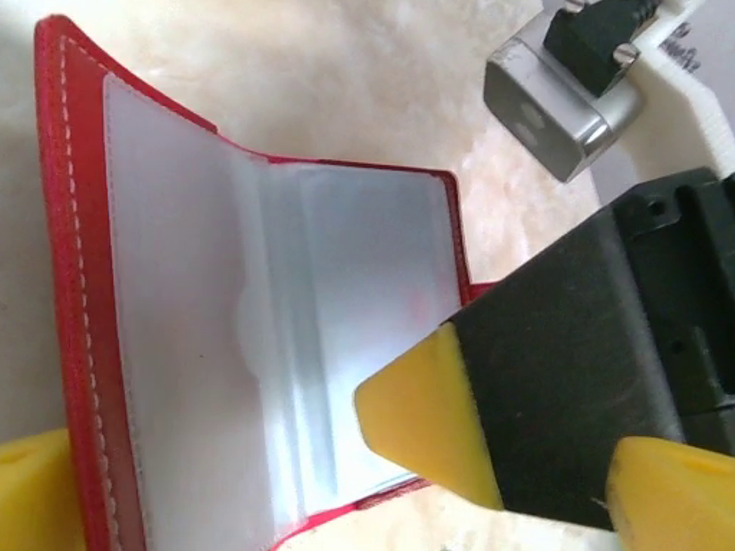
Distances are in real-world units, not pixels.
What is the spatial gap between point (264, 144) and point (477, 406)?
0.10m

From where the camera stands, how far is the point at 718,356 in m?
0.11

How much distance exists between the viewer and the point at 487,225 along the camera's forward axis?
30.0 centimetres

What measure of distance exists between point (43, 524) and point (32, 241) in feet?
0.18

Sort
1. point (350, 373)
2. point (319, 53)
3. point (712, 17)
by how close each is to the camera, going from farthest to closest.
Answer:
point (712, 17)
point (319, 53)
point (350, 373)

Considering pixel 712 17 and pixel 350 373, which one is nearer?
pixel 350 373

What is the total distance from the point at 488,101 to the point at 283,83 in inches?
2.69

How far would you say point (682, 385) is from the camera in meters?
0.10

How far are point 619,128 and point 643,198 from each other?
5.6 cm

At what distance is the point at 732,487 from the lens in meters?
0.07

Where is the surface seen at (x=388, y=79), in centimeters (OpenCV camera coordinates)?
(0.9, -8.4, 24.1)

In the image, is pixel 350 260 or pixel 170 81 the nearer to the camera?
pixel 170 81

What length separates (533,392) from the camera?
0.10m

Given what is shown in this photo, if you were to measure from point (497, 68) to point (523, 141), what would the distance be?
0.114ft

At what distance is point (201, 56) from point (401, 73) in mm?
120

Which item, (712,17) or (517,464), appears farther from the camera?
(712,17)

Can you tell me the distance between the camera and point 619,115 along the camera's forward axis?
152 mm

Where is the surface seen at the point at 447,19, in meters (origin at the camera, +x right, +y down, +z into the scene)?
(0.045, -0.144, 0.313)

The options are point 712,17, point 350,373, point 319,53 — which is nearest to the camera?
point 350,373

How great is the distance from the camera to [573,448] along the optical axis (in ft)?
0.33

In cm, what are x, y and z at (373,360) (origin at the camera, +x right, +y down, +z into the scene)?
(0.2, 2.6, 17.7)

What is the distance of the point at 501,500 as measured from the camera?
10.6 cm

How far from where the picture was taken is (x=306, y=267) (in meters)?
0.17
